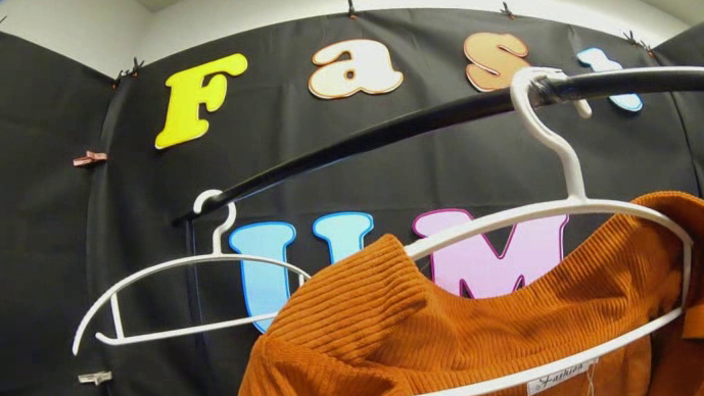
What's the camera's distance to the orange ribbed sweater at (522,339) (mm)? 154 mm.
What's the camera's distance to the black rail at (419,128) (mm)? 227 mm.
What's the camera's distance to pixel (480,91) (mm)? 788 mm.
What's the camera's distance to pixel (227,115) (mm)? 834 mm.
What's the camera's distance to pixel (155,181) (mm)? 806 mm.
What's the camera's distance to pixel (131,314) (mm)? 713 mm.
